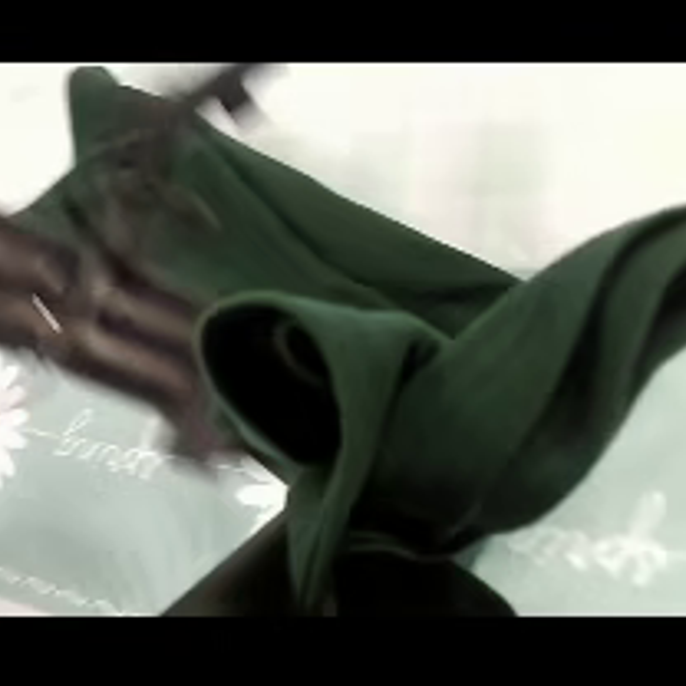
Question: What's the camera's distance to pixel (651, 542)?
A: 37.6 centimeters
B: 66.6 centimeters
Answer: A: 37.6 centimeters

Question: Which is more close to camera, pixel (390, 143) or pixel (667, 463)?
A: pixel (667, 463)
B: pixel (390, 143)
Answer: A: pixel (667, 463)

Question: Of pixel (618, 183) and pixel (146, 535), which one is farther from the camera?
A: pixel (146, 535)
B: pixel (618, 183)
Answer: A: pixel (146, 535)

